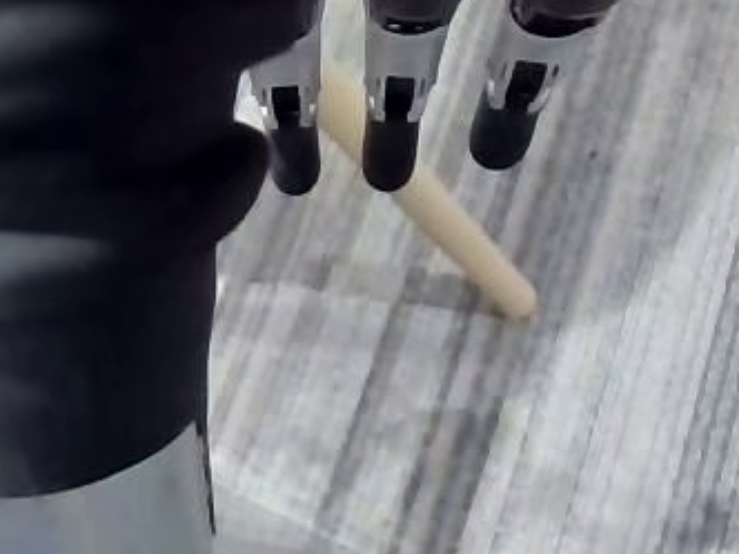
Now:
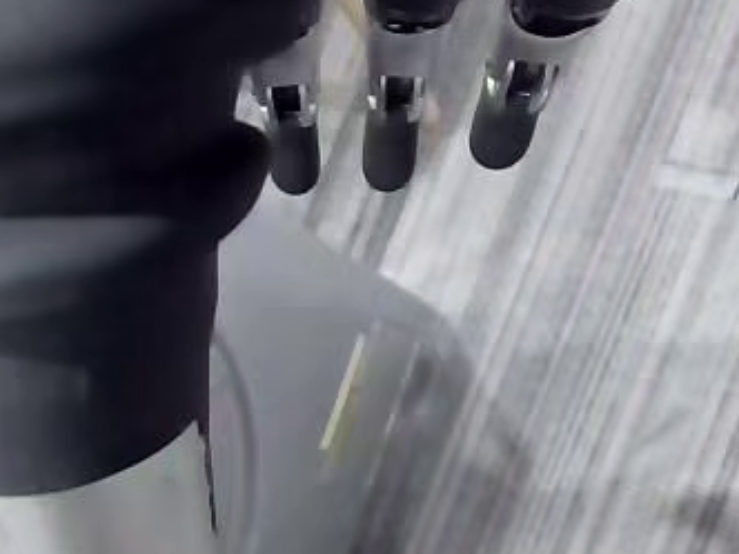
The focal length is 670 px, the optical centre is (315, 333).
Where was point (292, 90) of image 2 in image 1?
on the gripper
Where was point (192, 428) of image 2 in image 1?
on the gripper
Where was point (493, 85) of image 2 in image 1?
on the gripper
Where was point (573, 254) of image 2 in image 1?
out of view
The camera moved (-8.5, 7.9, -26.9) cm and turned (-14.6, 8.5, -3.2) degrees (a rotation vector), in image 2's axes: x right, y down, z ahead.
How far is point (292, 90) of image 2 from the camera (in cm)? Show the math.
Match in image 1: it moves with the camera, so can't triangulate
Estimated depth ≈ 14.4 cm
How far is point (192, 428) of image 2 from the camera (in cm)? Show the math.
Match in image 1: it moves with the camera, so can't triangulate
Estimated depth ≈ 6.9 cm
